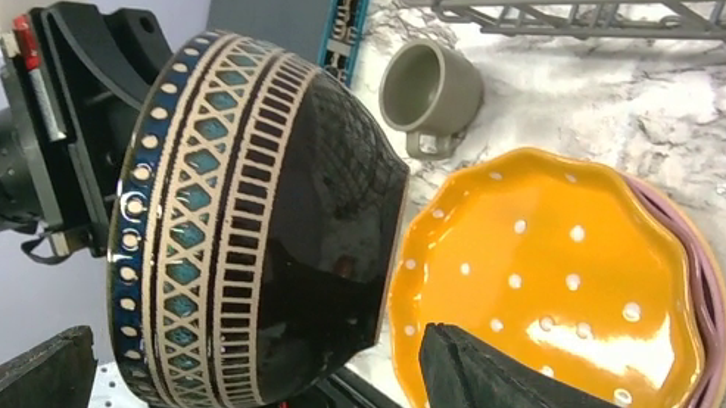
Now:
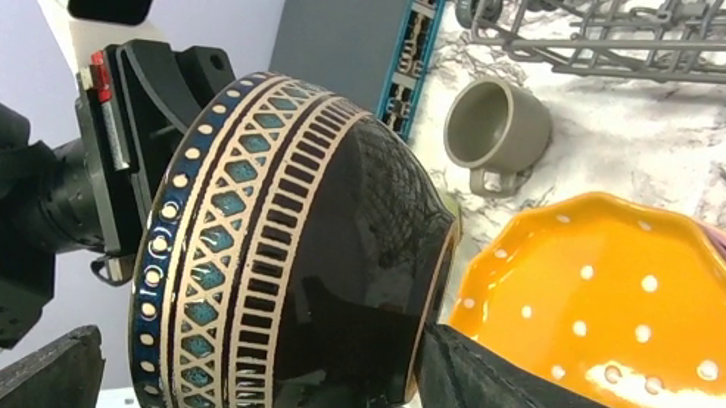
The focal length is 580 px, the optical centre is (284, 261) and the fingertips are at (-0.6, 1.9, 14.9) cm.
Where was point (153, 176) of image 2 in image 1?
[93, 145]
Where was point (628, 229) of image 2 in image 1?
[555, 182]
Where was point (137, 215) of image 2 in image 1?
[78, 187]
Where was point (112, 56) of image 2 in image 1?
[37, 20]
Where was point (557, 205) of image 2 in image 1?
[489, 163]
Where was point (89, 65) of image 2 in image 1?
[12, 30]
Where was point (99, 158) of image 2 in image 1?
[32, 129]
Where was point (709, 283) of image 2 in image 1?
[630, 230]
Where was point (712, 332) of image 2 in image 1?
[634, 276]
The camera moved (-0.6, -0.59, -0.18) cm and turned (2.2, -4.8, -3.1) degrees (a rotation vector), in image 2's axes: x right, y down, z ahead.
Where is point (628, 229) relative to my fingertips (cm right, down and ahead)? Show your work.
Match in image 1: (555, 182)
Lens distortion: small
With the camera's turn undone = (555, 182) rotated by (-2.2, 4.8, 3.1) degrees = (619, 218)
Shift in y = 218 - 229 = -11 px
Pixels from centre = 218 - 261 = -43 px
Depth = (focal length * move down - pixels from centre * move ahead) / shift = (580 * (-0.59) - (-43) * (-0.18)) / (-11) = (-342.2 - 7.74) / (-11) = -349.94 / (-11) = 31.8 cm
Right of the camera ~ 19.1 cm
Down from the camera ~ -1.8 cm
From the fingertips = (right, down, depth) - fingertips = (19.1, -1.8, 31.8) - (-0.6, 1.9, 14.9) = (19.7, -3.7, 16.9) cm
Would closing now pinch that exact spot? no
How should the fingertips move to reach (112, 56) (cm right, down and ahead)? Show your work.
Match in image 1: (37, 20)
Lens distortion: too large to triangulate
Depth by eye ~ 23.0 cm
Right of the camera = (x - centre x) * depth / focal length = (112 - 284) * 23.0 / 580 = -6.8 cm
Down from the camera = (y - centre y) * depth / focal length = (56 - 261) * 23.0 / 580 = -8.1 cm
From the fingertips = (right, down, depth) - fingertips = (-6.8, -8.1, 23.0) - (-0.6, 1.9, 14.9) = (-6.2, -10.0, 8.1) cm
Would closing now pinch that exact spot? no
